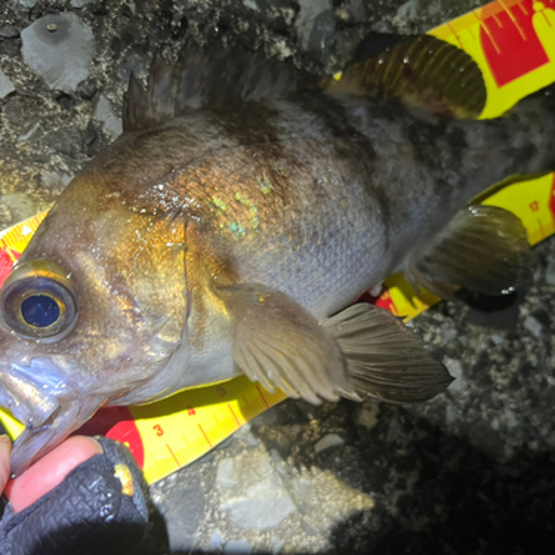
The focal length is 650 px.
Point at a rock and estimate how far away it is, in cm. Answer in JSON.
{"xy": [58, 51], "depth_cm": 22.1}
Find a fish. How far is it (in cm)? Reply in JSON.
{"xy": [276, 231], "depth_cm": 16.8}
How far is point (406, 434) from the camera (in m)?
0.23
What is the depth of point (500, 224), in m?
0.21
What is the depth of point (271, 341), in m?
0.16
